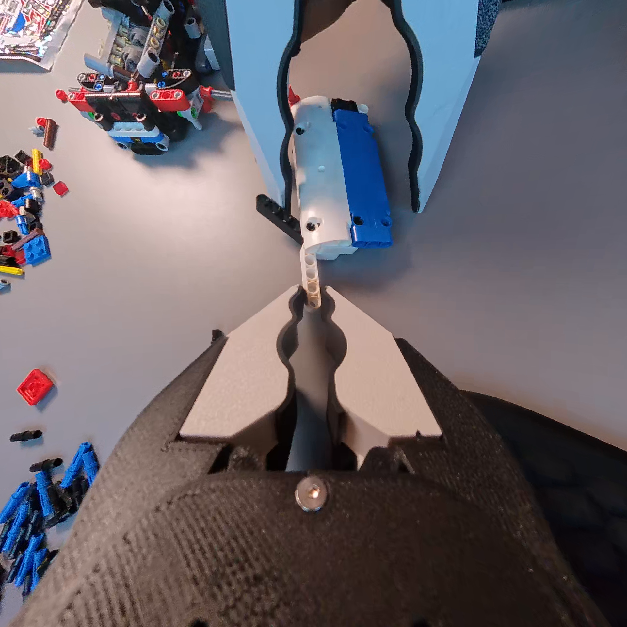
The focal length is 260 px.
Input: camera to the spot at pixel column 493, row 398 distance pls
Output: The distance between the lens and the spot at pixel column 493, row 398 is 123 mm.
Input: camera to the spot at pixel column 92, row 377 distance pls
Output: The distance between the lens and the spot at pixel column 92, row 377 is 167 mm.
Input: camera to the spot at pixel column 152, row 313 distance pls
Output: The distance between the lens and the spot at pixel column 152, row 313 is 170 mm.
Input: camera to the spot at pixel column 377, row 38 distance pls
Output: The distance between the lens and the spot at pixel column 377, row 38 is 187 mm.
